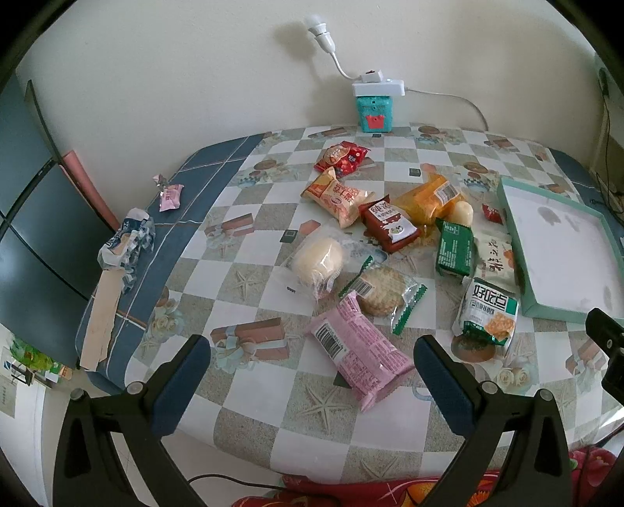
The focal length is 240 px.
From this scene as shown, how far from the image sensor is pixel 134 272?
0.369 metres

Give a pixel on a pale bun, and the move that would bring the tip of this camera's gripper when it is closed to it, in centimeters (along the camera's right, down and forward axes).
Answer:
(318,261), offset (0.8, -4.1, 12.1)

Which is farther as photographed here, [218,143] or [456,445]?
[218,143]

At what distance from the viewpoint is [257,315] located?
0.270m

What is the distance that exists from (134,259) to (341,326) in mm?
421

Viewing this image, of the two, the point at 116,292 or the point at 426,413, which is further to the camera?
the point at 116,292

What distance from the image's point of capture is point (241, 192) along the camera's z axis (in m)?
0.433

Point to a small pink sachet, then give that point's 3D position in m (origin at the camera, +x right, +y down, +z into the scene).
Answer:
(172, 195), at (-0.311, -0.163, 0.455)

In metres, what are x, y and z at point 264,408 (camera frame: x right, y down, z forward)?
(-0.045, 0.137, 0.203)

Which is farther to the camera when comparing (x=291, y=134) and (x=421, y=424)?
(x=291, y=134)

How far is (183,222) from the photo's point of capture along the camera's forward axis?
0.424 meters

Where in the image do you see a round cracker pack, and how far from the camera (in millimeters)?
[380, 291], 232 millimeters

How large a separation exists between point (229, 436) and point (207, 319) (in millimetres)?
147

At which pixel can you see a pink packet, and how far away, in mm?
[361, 351], 183 mm

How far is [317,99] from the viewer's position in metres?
0.499

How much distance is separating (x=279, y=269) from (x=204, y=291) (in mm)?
111

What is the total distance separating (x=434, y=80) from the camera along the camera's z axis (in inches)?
14.76

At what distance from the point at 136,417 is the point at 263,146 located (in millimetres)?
609

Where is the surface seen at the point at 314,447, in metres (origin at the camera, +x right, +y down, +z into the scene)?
(0.003, 0.160, 0.171)

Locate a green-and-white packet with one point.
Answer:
[490,310]

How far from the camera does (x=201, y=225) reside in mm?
401

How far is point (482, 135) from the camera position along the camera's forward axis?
403mm
